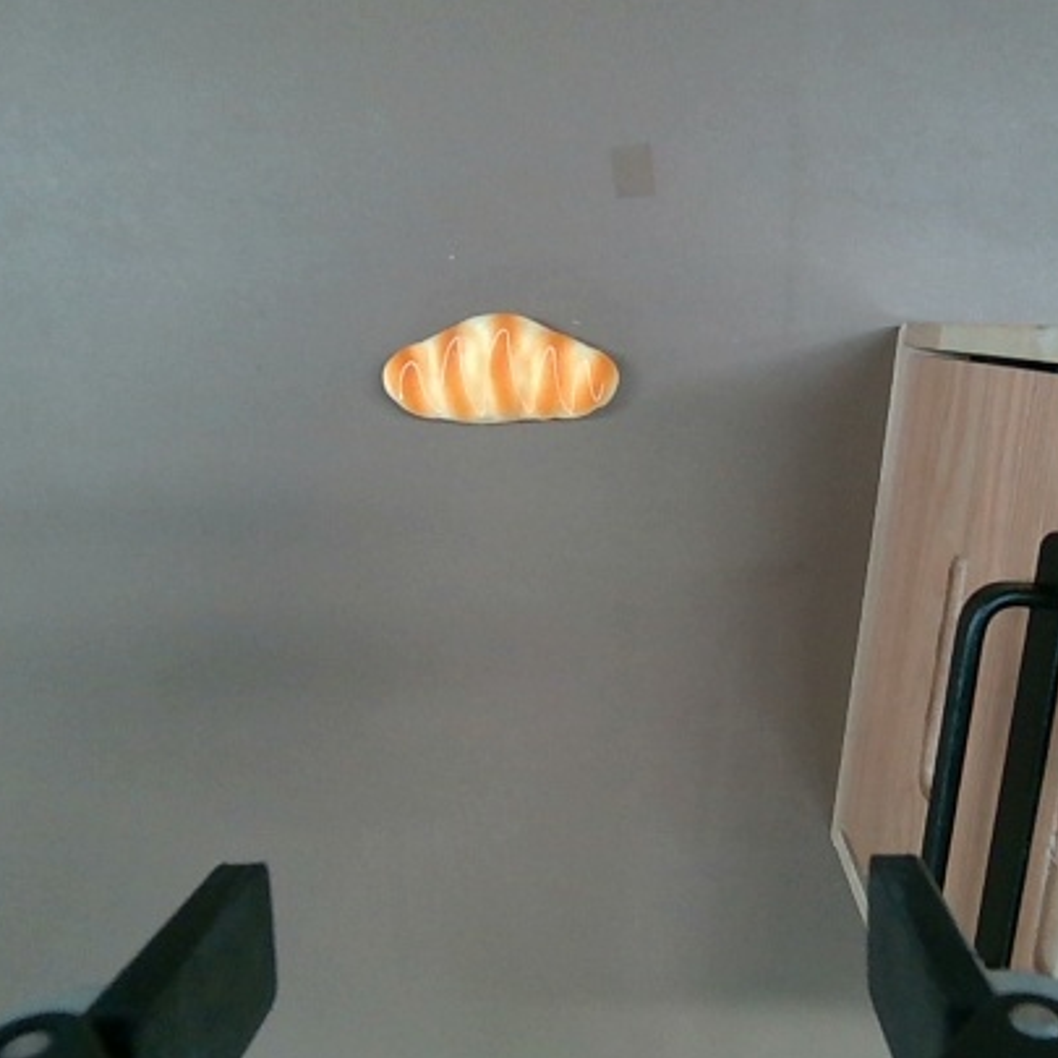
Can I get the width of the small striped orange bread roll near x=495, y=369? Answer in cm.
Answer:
6.2 centimetres
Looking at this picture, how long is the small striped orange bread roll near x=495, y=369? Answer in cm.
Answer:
13.5 centimetres
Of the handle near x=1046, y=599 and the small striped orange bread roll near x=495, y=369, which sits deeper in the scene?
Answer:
the small striped orange bread roll
